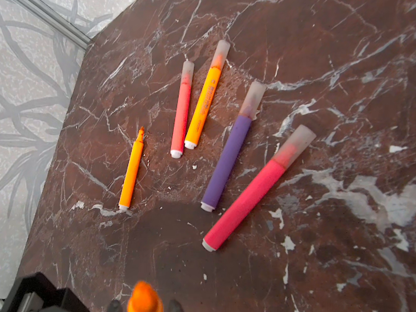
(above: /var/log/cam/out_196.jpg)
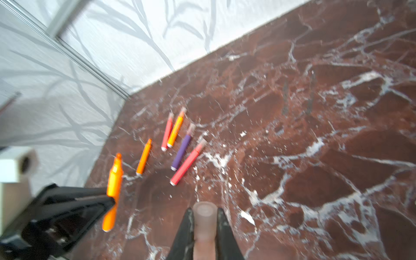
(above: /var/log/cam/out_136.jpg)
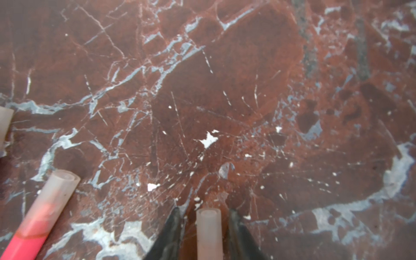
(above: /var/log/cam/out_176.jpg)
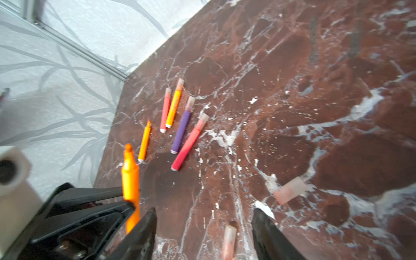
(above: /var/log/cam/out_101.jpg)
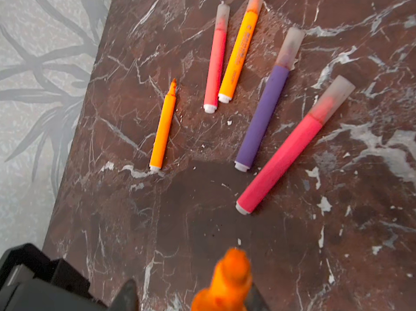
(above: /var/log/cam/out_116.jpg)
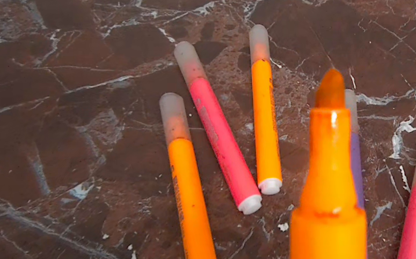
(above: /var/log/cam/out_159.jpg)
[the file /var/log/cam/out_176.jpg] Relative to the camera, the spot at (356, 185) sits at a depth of 4 inches.
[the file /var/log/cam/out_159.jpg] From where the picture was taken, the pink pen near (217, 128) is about 10 inches away.
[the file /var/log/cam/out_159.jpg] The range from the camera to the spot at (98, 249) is 9 inches.
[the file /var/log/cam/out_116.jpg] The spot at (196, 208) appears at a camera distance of 13 inches.
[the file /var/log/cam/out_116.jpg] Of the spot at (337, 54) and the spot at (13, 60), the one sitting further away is the spot at (13, 60).
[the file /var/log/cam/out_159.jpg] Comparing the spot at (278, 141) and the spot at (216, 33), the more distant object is the spot at (216, 33).
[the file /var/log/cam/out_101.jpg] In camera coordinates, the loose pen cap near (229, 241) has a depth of 8 inches.
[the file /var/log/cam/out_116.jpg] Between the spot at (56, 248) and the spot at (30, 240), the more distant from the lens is the spot at (30, 240).
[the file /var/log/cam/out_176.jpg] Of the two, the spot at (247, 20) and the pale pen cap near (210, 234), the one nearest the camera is the pale pen cap near (210, 234).
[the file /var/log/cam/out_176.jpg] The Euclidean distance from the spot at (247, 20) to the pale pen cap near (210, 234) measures 6 inches.
